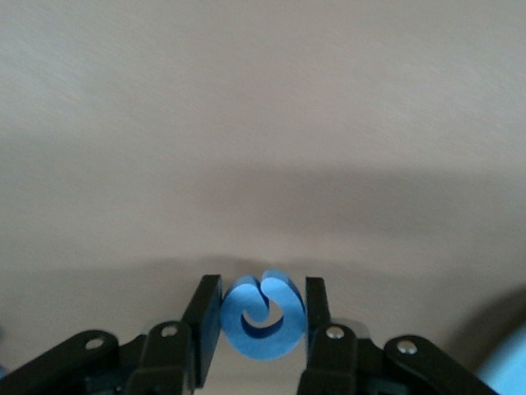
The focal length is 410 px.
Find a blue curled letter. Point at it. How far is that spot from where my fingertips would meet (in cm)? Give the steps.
Where the fingertips would meet: pixel (262, 312), depth ≈ 16.4 cm
Blue curled letter: pixel (261, 343), depth ≈ 15.0 cm
Forward = object depth - fingertip depth = 15.0 - 16.4 = -1.4 cm
Right of the fingertips ≈ 0.1 cm
Down from the fingertips ≈ 0.6 cm
Distance = sqrt(forward^2 + right^2 + down^2) = sqrt((-1.4)^2 + 0.1^2 + 0.6^2) = 1.5 cm
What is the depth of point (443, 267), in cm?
20.7
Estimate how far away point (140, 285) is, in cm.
18.7
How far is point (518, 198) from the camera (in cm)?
21.0
